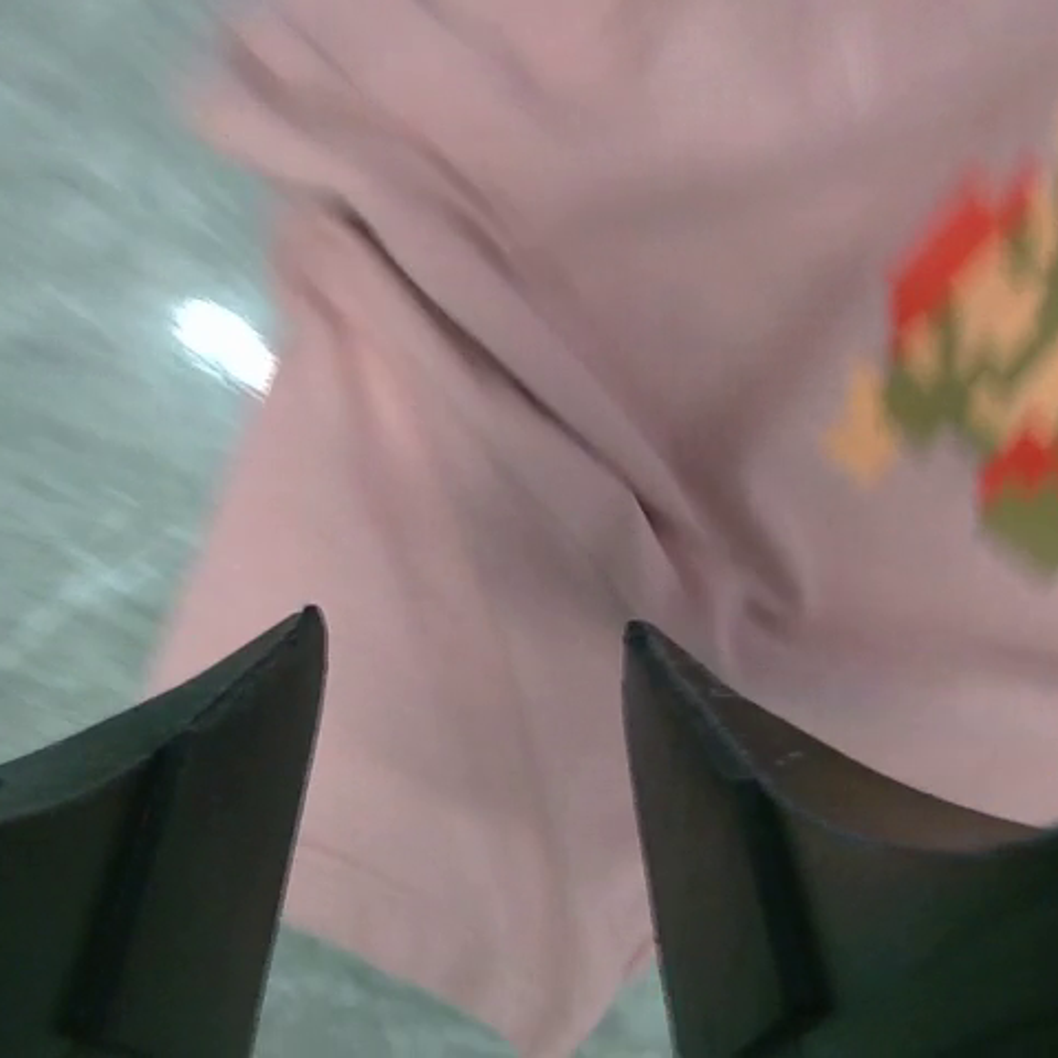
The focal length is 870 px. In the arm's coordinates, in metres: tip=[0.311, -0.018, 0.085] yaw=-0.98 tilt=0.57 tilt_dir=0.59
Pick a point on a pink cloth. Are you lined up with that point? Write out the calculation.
Pink cloth: at (776, 329)
Going straight down, the gripper lands at: (486, 513)
Offset right in the picture ~ 0.068 m
Offset up in the picture ~ 0.047 m
Picture right, in the arm's axes = (cos(yaw), sin(yaw)) = (cos(-0.98), sin(-0.98)) = (0.557, -0.830)
Picture up, in the arm's axes = (-sin(yaw), cos(yaw)) = (0.830, 0.557)
Move = offset right * picture right + offset up * picture up = 0.068 * (0.557, -0.830) + 0.047 * (0.830, 0.557) = (0.077, -0.030) m
Target = tip + move = (0.311, -0.018) + (0.077, -0.030) = (0.388, -0.048) m
Distance to move = sqrt(0.077**2 + (-0.030)**2) = 0.083 m
Lined up (within 0.02 m)? 0.083 >= 0.02, so no
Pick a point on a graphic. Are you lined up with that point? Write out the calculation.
Graphic: at (1050, 340)
Going straight down, the gripper lands at: (486, 513)
Offset right in the picture ~ 0.132 m
Offset up in the picture ~ 0.046 m
Picture right, in the arm's axes = (cos(yaw), sin(yaw)) = (cos(-0.98), sin(-0.98)) = (0.557, -0.830)
Picture up, in the arm's axes = (-sin(yaw), cos(yaw)) = (0.830, 0.557)
Move = offset right * picture right + offset up * picture up = 0.132 * (0.557, -0.830) + 0.046 * (0.830, 0.557) = (0.112, -0.084) m
Target = tip + move = (0.311, -0.018) + (0.112, -0.084) = (0.423, -0.102) m
Distance to move = sqrt(0.112**2 + (-0.084)**2) = 0.140 m
Lined up (within 0.02 m)? 0.140 >= 0.02, so no
